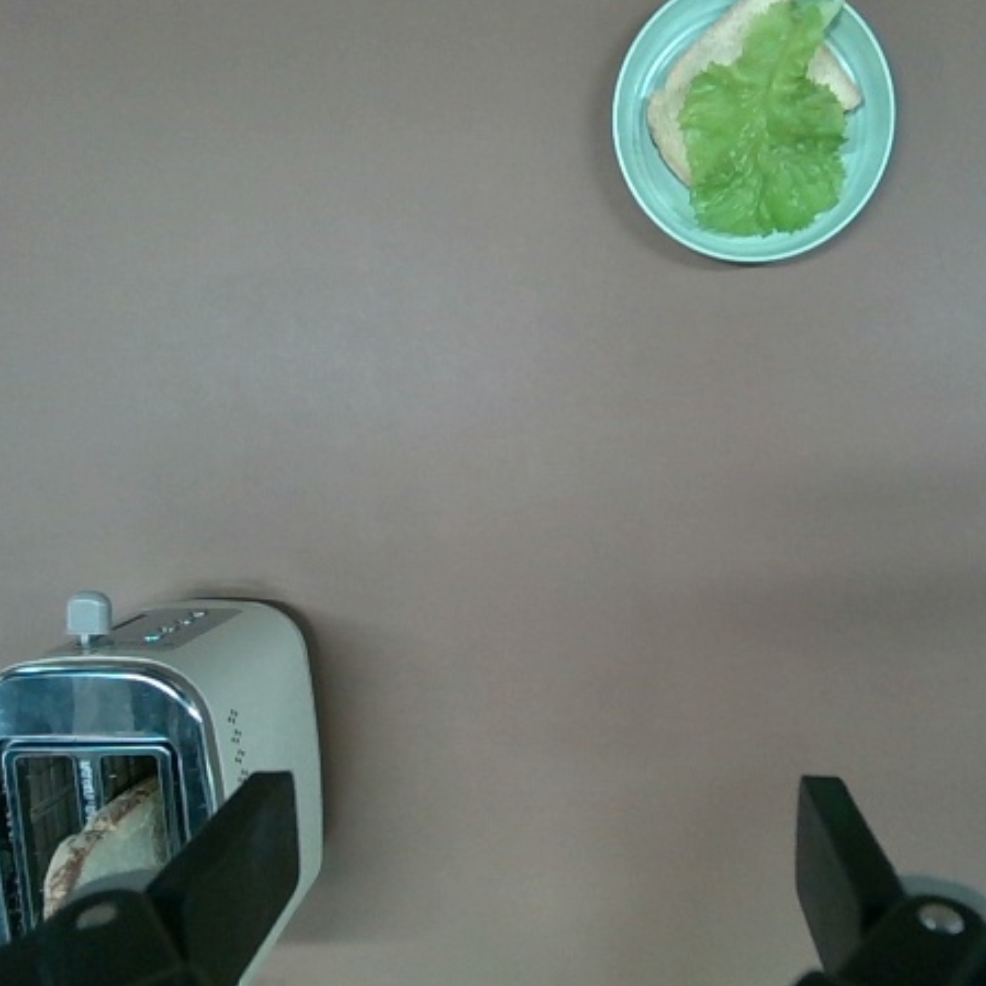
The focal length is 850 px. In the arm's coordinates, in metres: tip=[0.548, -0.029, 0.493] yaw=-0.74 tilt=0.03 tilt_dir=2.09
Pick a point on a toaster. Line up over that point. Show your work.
Toaster: pixel (146, 749)
Where the gripper would land: (603, 535)
Gap right in the picture ≈ -0.271 m
Gap up in the picture ≈ -0.105 m
Picture right, in the arm's axes = (cos(yaw), sin(yaw)) = (cos(-0.74), sin(-0.74)) = (0.738, -0.674)
Picture up, in the arm's axes = (-sin(yaw), cos(yaw)) = (0.674, 0.738)
Move = gap right · picture right + gap up · picture up = -0.271 · (0.738, -0.674) + (-0.105) · (0.674, 0.738) = (-0.271, 0.105) m
Goal = tip + move = (0.548, -0.029) + (-0.271, 0.105) = (0.277, 0.076) m
Length of the move = √((-0.271)² + 0.105²) = 0.291 m
Lined up before moving (within 0.02 m)? 0.291 ≥ 0.02, so no
